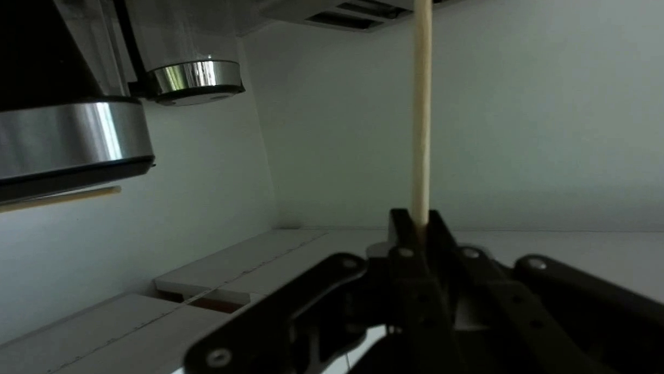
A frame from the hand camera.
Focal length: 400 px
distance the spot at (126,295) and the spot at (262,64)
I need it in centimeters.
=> About 49.0cm.
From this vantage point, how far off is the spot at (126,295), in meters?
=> About 0.612m.
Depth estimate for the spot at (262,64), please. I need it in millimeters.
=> About 813mm.
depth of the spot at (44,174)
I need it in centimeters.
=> About 16.6cm.
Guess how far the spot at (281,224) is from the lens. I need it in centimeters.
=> About 87.3cm.
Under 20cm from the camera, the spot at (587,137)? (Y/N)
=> N.
